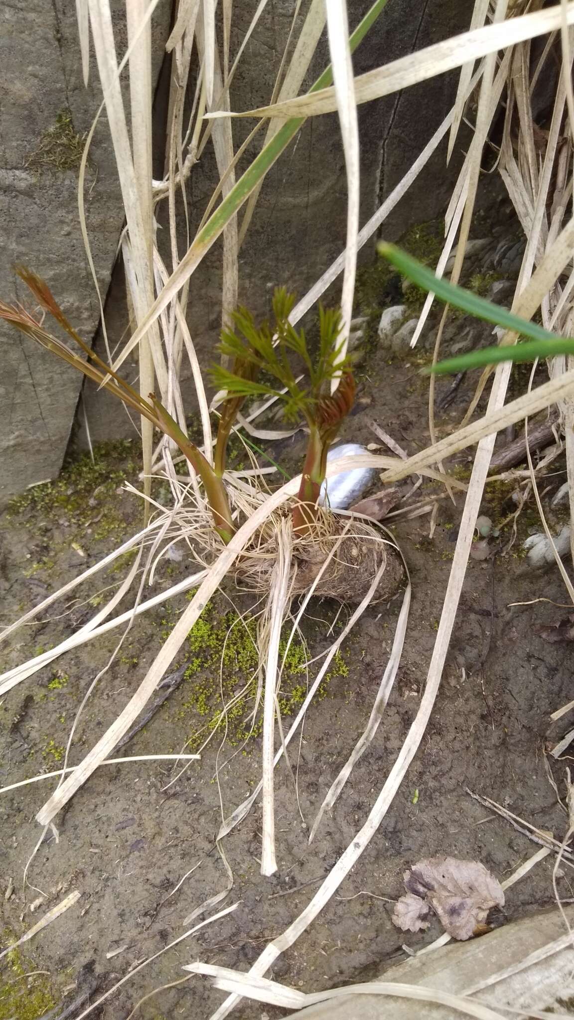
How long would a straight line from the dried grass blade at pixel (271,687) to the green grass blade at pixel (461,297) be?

Around 20.0 cm

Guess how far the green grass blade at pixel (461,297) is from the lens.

Around 23.6 cm

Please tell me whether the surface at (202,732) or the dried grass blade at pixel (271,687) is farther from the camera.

The surface at (202,732)

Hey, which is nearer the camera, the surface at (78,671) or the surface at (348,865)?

The surface at (348,865)

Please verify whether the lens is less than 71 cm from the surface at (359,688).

Yes

